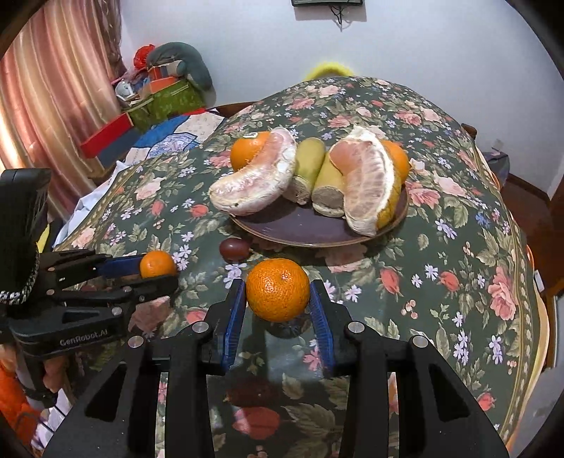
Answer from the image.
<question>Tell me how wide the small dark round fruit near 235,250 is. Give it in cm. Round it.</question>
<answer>3</answer>
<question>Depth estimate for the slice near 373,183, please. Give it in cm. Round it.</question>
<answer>15</answer>
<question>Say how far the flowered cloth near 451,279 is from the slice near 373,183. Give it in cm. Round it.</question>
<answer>11</answer>
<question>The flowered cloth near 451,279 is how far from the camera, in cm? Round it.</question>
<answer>14</answer>
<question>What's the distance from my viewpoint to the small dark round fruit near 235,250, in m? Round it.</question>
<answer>0.18</answer>
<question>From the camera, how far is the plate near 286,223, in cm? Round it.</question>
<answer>20</answer>
